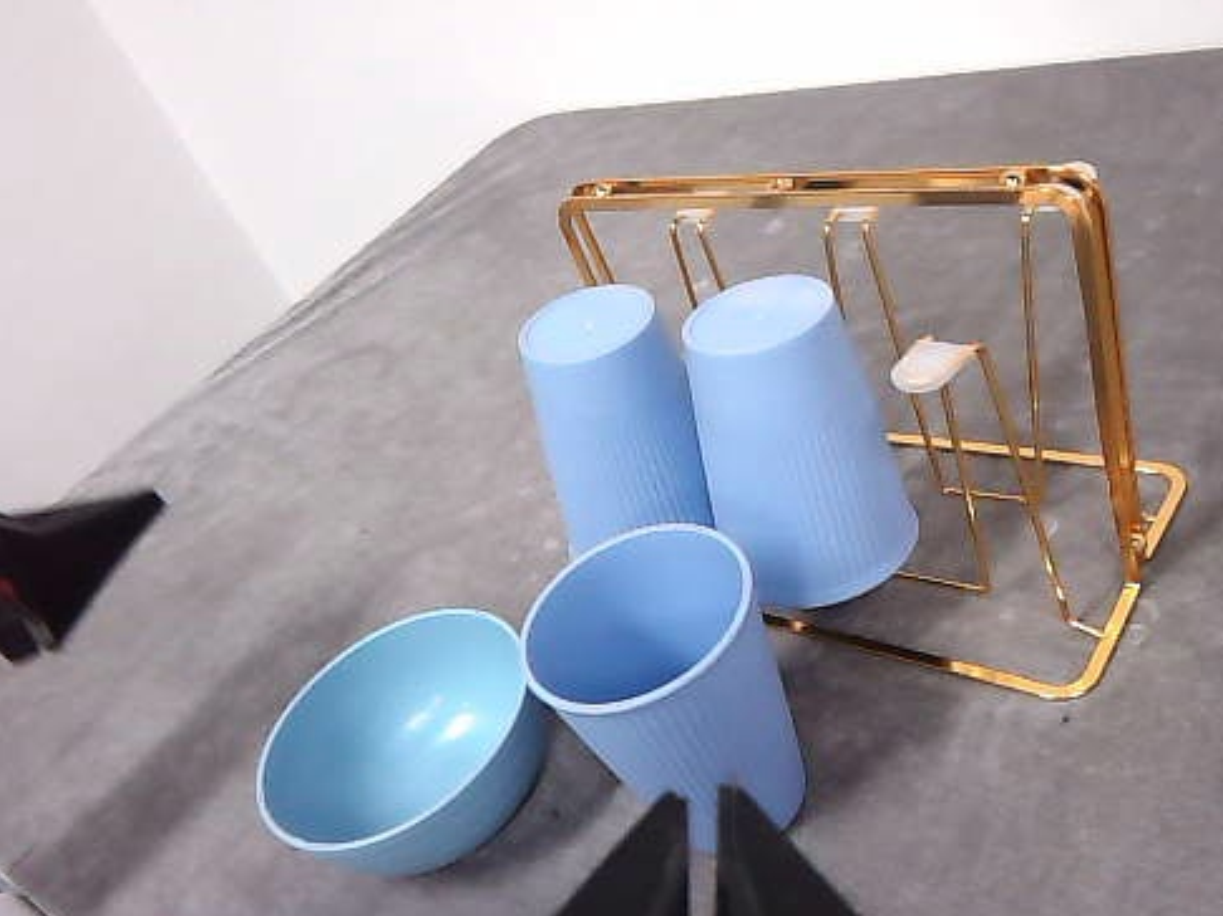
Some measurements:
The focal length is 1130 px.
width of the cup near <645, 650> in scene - 72 mm
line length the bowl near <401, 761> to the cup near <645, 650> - 146 mm
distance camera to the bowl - 504 mm
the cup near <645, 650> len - 118 mm
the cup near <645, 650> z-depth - 428 mm
